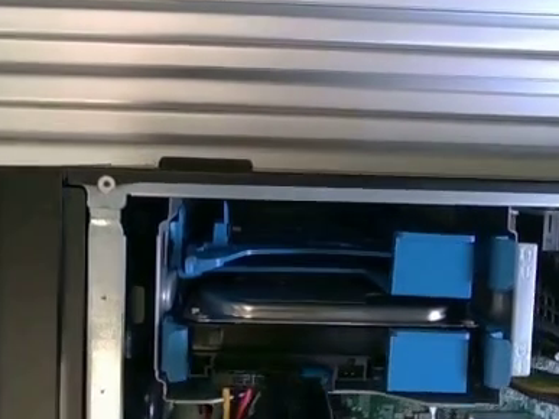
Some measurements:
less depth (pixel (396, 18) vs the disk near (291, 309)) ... The disk near (291, 309).
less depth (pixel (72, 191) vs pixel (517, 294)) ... Pixel (72, 191).
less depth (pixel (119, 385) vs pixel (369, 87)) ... Pixel (119, 385).
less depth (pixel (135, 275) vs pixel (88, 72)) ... Pixel (135, 275).
